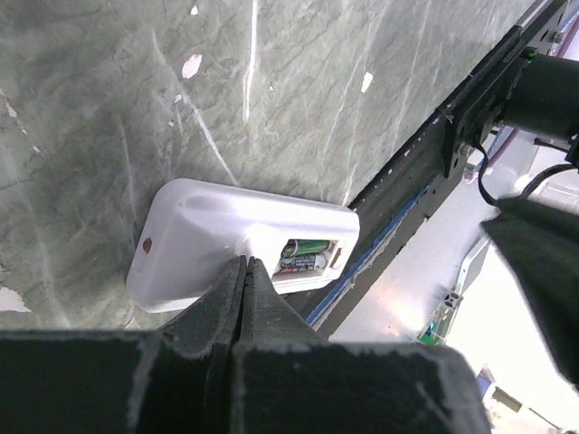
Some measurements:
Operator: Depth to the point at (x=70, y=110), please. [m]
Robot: 0.097
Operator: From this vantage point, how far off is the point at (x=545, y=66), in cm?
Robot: 32.8
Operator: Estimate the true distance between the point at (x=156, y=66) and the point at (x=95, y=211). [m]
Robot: 0.047
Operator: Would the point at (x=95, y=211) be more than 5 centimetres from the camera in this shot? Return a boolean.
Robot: true
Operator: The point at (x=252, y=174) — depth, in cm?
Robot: 16.3
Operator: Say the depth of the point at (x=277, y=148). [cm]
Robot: 16.8
